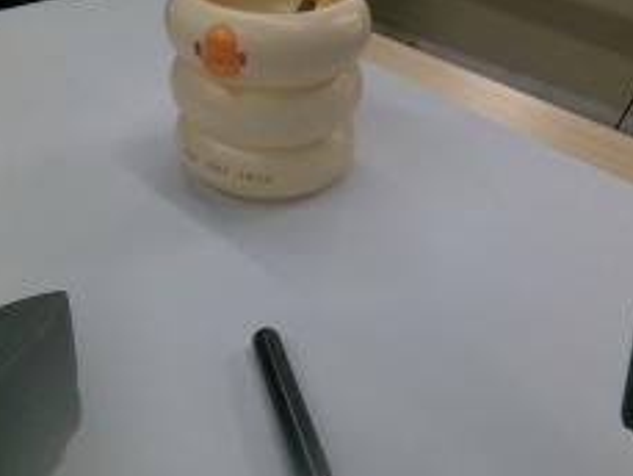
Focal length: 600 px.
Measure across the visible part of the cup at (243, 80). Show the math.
Physical size ≈ 9.6 cm
Endpoints: (172, 80), (360, 80)
Apparent size = 360 - 172 = 188 px
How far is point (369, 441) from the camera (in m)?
0.22
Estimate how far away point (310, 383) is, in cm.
23.7
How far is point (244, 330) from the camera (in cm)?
25.6
